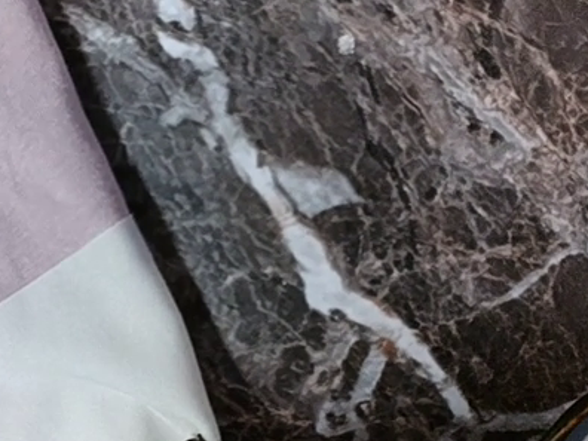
Operator: Report the depth value at the surface at (33, 80).
Robot: 0.079 m
Operator: Distance of the surface at (542, 150) relative to the surface at (330, 412)?
Robot: 0.059 m
Operator: Estimate how far from the lens the surface at (91, 33) is.
Robot: 0.083 m
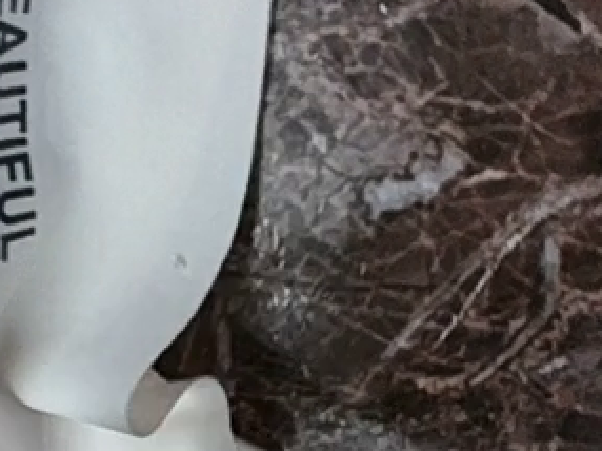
Operator: Report the depth value at the surface at (188, 32).
Robot: 0.100 m
Operator: Distance of the surface at (546, 403) relative to the surface at (104, 22)?
Robot: 0.089 m
Operator: Estimate how far from the lens the surface at (512, 443) is.
Robot: 0.111 m
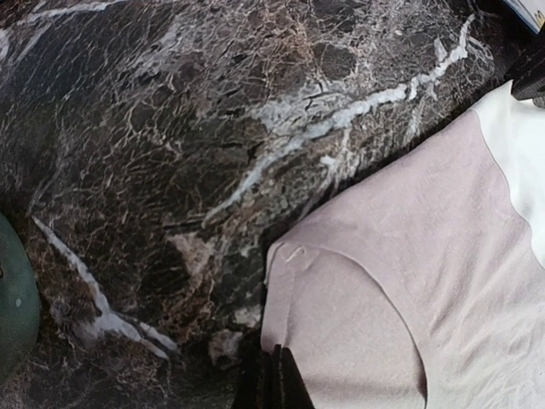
Operator: Report the depth value at the surface at (231, 314).
Robot: 0.094 m
Operator: Distance of the surface at (231, 314) relative to the surface at (146, 163)?
Robot: 0.058 m
Operator: Estimate how far from the lens the surface at (257, 242) is.
Robot: 0.095 m
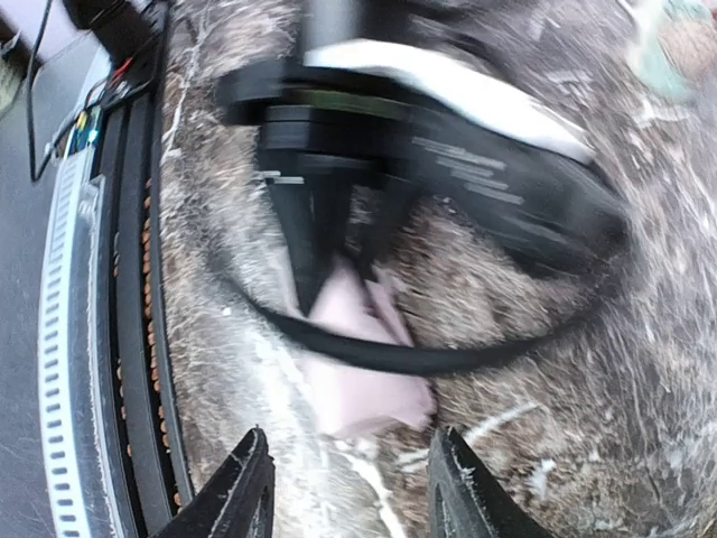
Operator: Report the depth value at the surface at (295, 92).
Robot: 0.108 m
Operator: Distance of the surface at (513, 400) relative to the surface at (111, 398)?
Robot: 0.228 m
Operator: Estimate how far from the lens the surface at (99, 160) is.
Robot: 0.289 m
